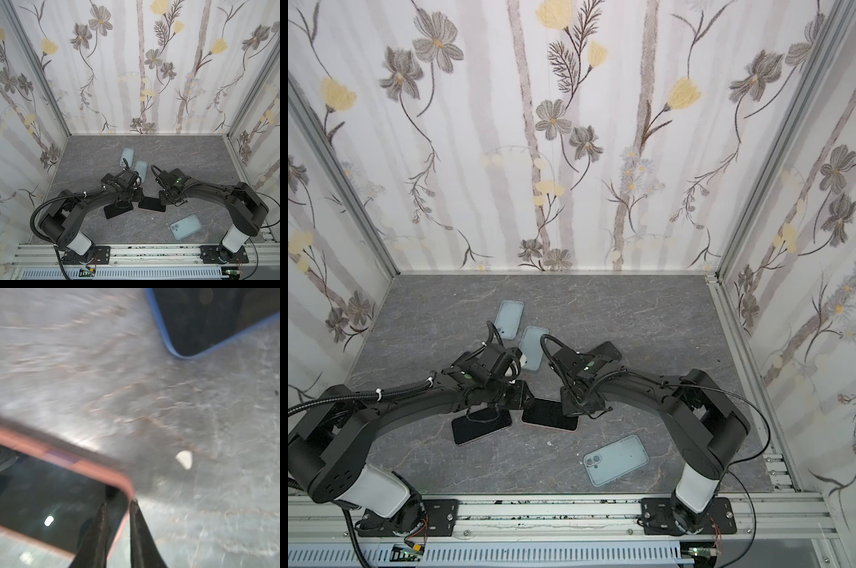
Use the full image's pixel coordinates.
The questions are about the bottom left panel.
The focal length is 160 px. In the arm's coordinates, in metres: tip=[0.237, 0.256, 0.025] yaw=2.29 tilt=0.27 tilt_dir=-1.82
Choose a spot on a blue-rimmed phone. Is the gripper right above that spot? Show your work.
Blue-rimmed phone: at (203, 317)
Going straight down, the gripper lands at: (119, 494)
Error right in the picture ≈ 0.041 m
Error up in the picture ≈ 0.098 m
Picture right, in the arm's axes = (cos(yaw), sin(yaw)) = (cos(2.29), sin(2.29)) = (-0.659, 0.752)
Picture up, in the arm's axes = (-sin(yaw), cos(yaw)) = (-0.752, -0.659)
Move = error right × picture right + error up × picture up = 0.041 × (-0.659, 0.752) + 0.098 × (-0.752, -0.659) = (-0.101, -0.034) m
Target = tip + move = (0.237, 0.256) + (-0.101, -0.034) = (0.136, 0.222) m
Distance to move = √((-0.101)² + (-0.034)²) = 0.107 m
Lined up (within 0.02 m)? 0.107 ≥ 0.02, so no
